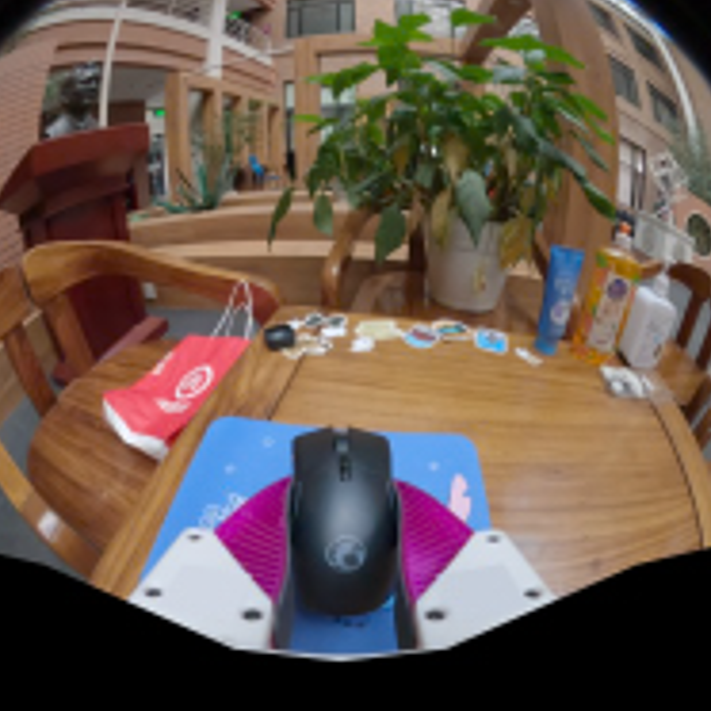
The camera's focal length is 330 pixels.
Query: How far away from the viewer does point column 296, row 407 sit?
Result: 35 cm.
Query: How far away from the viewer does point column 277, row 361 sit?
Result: 41 cm.
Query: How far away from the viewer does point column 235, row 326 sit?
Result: 71 cm.
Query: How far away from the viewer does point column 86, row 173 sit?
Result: 79 cm.
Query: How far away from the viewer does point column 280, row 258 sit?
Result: 147 cm.
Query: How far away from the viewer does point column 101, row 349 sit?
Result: 118 cm.
